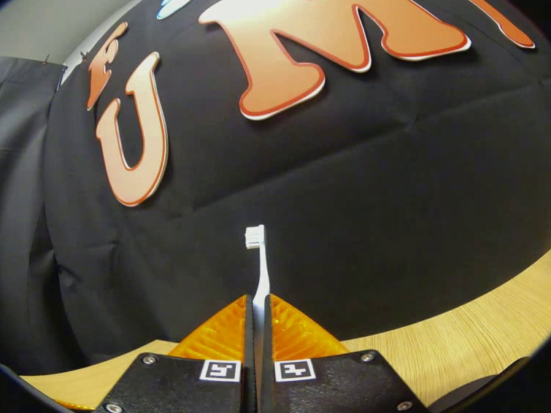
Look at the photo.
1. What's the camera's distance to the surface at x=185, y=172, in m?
0.347 m
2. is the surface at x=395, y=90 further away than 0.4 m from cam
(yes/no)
no
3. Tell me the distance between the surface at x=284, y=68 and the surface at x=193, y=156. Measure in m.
0.203 m
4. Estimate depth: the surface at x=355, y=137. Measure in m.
0.254 m
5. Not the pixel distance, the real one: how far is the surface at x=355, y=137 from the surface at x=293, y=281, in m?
0.228 m
